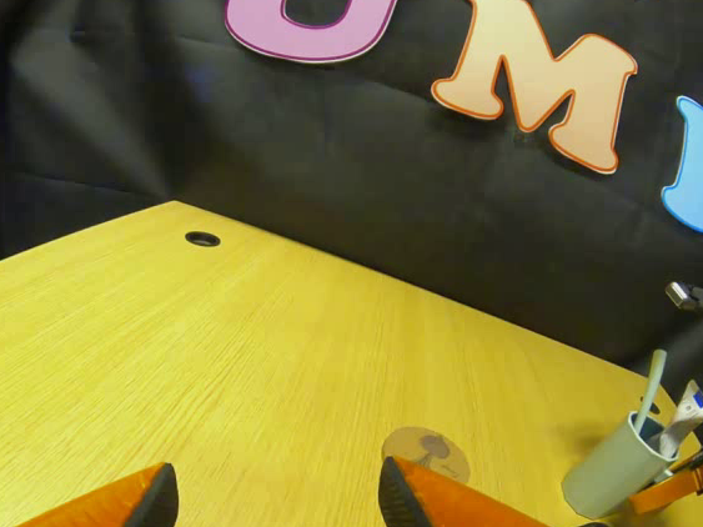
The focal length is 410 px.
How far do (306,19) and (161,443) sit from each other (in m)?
0.65

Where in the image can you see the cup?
[616, 466]

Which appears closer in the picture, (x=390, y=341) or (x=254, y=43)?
(x=390, y=341)

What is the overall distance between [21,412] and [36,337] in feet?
0.30

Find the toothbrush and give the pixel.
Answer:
[651, 391]

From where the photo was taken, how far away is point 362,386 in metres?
0.36

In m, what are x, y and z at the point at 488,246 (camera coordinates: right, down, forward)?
(0.231, -0.036, 0.645)

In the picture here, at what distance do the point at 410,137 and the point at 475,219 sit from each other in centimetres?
17.8

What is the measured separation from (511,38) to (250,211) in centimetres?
56.3

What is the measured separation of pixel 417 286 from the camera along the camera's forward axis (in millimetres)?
686

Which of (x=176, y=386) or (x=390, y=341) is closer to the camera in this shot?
(x=176, y=386)

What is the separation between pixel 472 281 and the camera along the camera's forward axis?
670 mm

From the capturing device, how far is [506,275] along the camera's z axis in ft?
2.17

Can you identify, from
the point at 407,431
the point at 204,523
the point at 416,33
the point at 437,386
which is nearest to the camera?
the point at 204,523

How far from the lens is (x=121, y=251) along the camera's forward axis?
1.444 ft

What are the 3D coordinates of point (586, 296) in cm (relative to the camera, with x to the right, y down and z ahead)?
(44.2, 5.5, 65.5)

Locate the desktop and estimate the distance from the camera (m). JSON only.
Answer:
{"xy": [185, 367], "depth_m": 0.295}

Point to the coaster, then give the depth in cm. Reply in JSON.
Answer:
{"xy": [426, 455], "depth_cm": 29.6}

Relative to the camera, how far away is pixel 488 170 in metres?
0.60

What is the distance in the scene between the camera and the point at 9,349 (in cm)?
22.2

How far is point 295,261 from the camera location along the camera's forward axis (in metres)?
0.60
